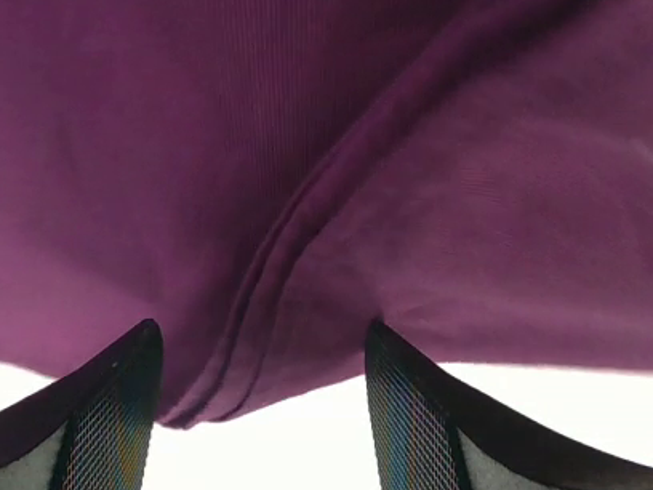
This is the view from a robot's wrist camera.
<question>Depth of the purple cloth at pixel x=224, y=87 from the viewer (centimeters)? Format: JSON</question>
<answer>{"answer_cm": 10.8}</answer>
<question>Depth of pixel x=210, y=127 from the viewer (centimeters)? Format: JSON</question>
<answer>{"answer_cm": 11.4}</answer>
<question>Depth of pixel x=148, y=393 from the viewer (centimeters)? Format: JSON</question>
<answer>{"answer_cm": 13.2}</answer>
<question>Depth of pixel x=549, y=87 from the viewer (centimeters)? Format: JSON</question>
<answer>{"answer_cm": 10.6}</answer>
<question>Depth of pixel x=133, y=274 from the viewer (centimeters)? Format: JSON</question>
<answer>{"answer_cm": 14.3}</answer>
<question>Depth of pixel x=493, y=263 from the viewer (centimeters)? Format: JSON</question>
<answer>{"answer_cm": 13.3}</answer>
